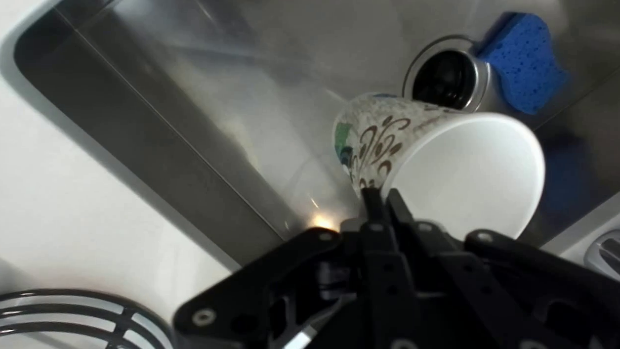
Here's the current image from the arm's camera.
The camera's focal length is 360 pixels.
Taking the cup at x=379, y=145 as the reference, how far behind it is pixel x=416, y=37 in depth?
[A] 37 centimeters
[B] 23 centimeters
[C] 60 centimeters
B
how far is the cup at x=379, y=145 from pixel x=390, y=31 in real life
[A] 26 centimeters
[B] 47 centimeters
A
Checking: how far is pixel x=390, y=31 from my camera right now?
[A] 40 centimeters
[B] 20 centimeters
A
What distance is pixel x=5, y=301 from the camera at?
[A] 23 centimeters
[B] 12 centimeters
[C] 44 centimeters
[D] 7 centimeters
A
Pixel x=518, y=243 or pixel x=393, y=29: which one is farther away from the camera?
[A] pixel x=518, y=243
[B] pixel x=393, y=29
B
